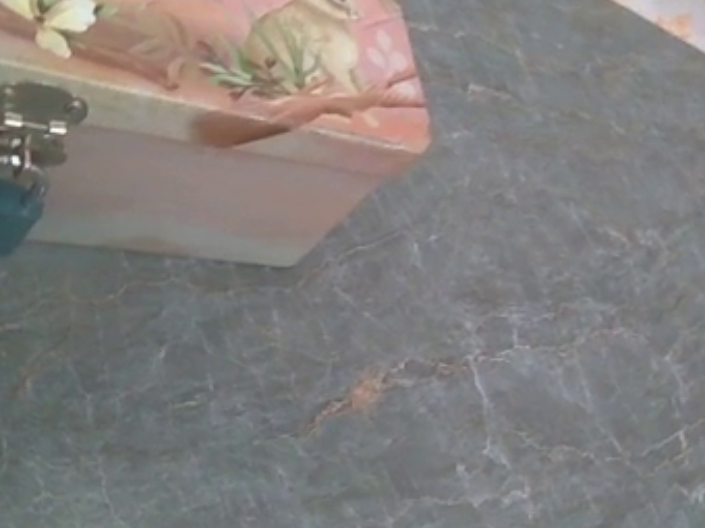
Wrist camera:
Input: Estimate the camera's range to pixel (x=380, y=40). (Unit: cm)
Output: Approx. 27.8 centimeters
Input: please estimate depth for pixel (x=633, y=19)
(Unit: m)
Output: Approx. 0.611 meters
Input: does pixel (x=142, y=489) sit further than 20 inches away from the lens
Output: No
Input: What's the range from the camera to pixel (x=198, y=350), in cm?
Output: Approx. 28.4 centimeters
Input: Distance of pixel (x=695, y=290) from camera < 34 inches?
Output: Yes
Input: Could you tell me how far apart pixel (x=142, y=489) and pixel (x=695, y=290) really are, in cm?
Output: Approx. 36.4 centimeters
